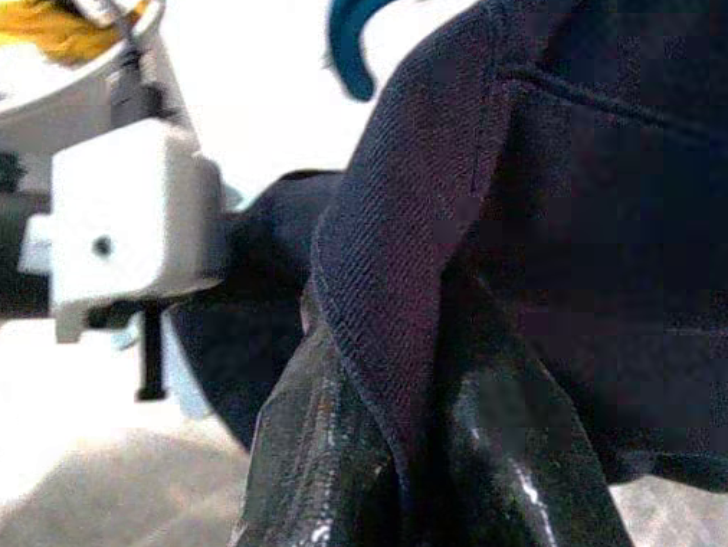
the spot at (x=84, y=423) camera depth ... 82.6 cm
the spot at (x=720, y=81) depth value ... 8.9 cm
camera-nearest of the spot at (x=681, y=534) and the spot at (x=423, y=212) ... the spot at (x=423, y=212)
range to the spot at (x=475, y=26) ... 7.8 cm
